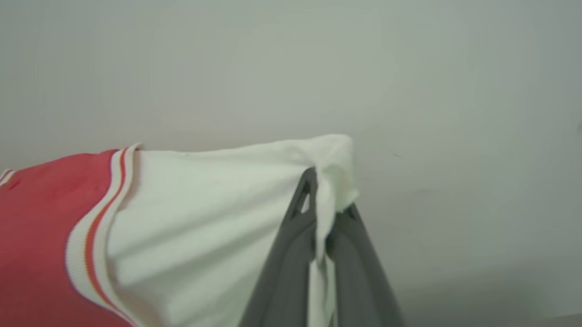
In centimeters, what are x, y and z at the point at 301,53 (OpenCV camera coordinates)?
(0.8, -8.0, 20.3)

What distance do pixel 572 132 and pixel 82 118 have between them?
41.9 centimetres

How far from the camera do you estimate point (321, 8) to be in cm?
18.8

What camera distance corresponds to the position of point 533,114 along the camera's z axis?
0.221 m

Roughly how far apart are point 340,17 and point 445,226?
0.232 metres

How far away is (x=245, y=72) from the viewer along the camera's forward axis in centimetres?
21.1

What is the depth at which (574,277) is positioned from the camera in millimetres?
333

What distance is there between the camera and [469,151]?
0.240m

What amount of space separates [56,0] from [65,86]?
5.8cm

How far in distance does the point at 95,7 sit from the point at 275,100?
13.2cm

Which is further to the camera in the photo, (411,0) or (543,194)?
(543,194)

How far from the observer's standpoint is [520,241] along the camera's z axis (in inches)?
11.69

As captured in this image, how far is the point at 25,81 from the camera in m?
0.216

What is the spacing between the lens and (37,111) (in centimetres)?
22.7

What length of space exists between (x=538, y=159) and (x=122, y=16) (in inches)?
14.24

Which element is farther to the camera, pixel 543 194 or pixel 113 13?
pixel 543 194

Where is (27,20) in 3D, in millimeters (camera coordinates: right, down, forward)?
(-177, -96, 196)

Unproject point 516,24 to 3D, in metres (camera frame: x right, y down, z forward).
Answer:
(0.166, -0.103, 0.188)

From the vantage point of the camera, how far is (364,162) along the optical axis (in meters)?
0.247

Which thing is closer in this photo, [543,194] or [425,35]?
[425,35]

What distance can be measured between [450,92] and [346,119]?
0.285 ft
